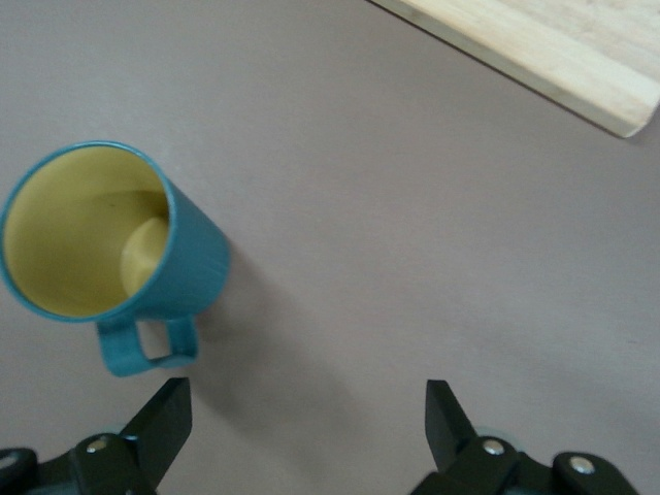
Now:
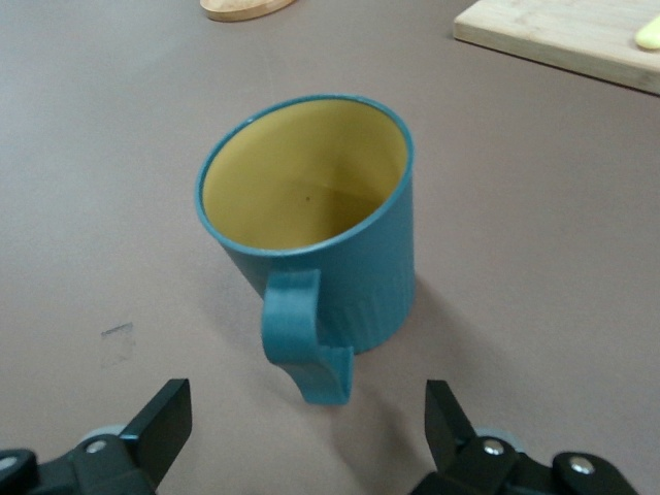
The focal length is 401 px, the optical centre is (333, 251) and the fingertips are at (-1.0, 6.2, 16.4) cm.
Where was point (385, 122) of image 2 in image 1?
[136, 157]
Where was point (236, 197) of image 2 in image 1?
[39, 237]
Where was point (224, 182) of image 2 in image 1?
[22, 235]
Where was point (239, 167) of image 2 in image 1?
[31, 215]
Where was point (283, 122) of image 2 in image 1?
[57, 170]
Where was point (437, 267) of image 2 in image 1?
[244, 233]
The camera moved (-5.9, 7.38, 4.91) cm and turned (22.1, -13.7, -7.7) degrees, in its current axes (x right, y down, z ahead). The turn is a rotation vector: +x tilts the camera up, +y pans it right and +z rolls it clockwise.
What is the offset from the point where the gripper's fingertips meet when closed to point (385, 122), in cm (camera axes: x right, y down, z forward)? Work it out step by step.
Match in image 1: (136, 157)
Lens distortion: small
Without the rotation = (136, 157) rotated by (-22.1, 13.7, 7.7) degrees = (251, 298)
Parallax in y = 298 - 122 = 176 px
Pixels from centre = 298 - 251 = 47 px
Depth = (focal length × move down - pixels from centre × move ahead) / parallax = (401 × 7.38 - 47 × 4.91) / 176 = (2959.38 - 230.77) / 176 = 2728.61 / 176 = 15.5 cm
Right of the camera = (x - centre x) × depth / focal length = (385 - 333) × 15.5 / 401 = 2.0 cm
Down from the camera = (y - centre y) × depth / focal length = (122 - 251) × 15.5 / 401 = -5.0 cm
From the fingertips = (right, down, depth) - fingertips = (2.0, -5.0, 15.5) - (-1.0, 6.2, 16.4) = (3.0, -11.2, -0.9) cm
Would the fingertips close on that exact spot? no
